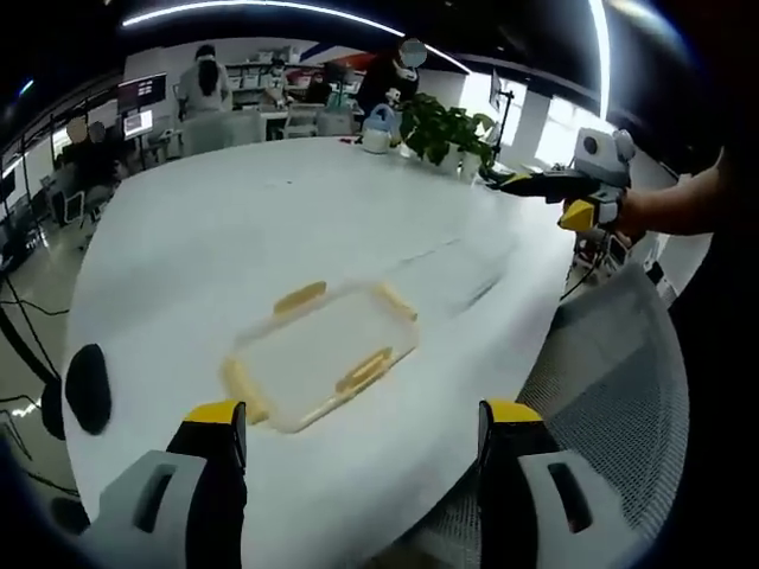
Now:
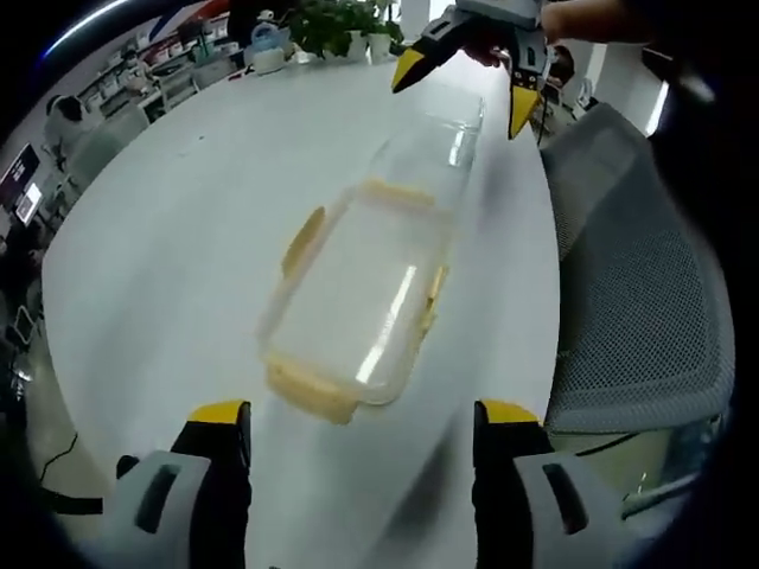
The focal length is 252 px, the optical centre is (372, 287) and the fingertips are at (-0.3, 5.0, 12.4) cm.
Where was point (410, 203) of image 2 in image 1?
[398, 312]
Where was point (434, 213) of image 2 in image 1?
[410, 327]
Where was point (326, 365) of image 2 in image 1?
[261, 381]
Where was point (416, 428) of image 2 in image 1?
[310, 465]
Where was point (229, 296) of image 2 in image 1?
[233, 306]
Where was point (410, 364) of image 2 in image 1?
[317, 415]
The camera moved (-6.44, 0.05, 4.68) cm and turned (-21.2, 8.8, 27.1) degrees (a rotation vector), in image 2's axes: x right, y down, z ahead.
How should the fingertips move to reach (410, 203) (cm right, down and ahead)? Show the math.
Match in image 1: (398, 312)
Lens distortion: small
Without the rotation = (398, 312) rotated by (21.2, -8.8, -27.1) degrees = (347, 214)
Shift in x = 347 - 410 = -63 px
Pixels from centre = 347 - 372 = -25 px
Depth = (focal length · move right - pixels from centre · move ahead) / shift = (252 · (-6.44) - (-25) · 4.68) / (-63) = (-1622.88 - (-117)) / (-63) = -1505.88 / (-63) = 23.9 cm
Right of the camera ≈ 3.8 cm
Down from the camera ≈ -8.3 cm
From the fingertips = (right, down, depth) - fingertips = (3.8, -8.3, 23.9) - (-0.3, 5.0, 12.4) = (4.1, -13.3, 11.5) cm
Between the fingers? no
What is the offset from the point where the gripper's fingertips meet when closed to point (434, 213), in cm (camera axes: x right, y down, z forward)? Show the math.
Match in image 1: (410, 327)
Lens distortion: small
Without the rotation = (410, 327) rotated by (21.2, -8.8, -27.1) degrees = (364, 223)
Shift in x = 364 - 434 = -70 px
Pixels from centre = 364 - 372 = -8 px
Depth = (focal length · move right - pixels from centre · move ahead) / shift = (252 · (-6.44) - (-8) · 4.68) / (-70) = (-1622.88 - (-37.44)) / (-70) = -1585.44 / (-70) = 22.6 cm
Right of the camera ≈ 5.9 cm
Down from the camera ≈ -6.9 cm
From the fingertips = (right, down, depth) - fingertips = (5.9, -6.9, 22.6) - (-0.3, 5.0, 12.4) = (6.2, -11.9, 10.2) cm
Between the fingers? no
